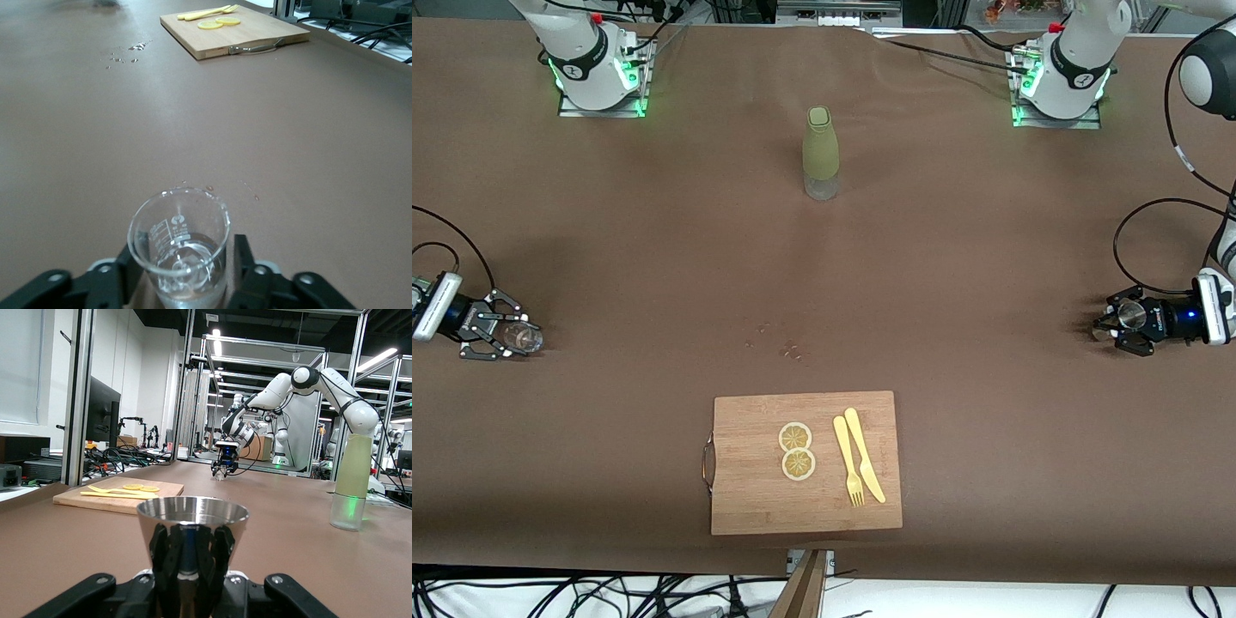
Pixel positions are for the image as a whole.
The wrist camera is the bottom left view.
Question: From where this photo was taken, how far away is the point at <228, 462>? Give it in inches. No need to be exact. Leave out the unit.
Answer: 47

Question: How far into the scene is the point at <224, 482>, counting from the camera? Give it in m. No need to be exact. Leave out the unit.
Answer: 1.12

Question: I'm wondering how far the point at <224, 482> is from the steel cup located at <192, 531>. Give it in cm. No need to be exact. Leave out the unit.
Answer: 103

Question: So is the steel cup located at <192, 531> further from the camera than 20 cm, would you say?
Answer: No.

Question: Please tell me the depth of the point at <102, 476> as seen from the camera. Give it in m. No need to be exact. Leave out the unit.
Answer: 0.90

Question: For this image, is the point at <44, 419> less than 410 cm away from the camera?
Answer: Yes.

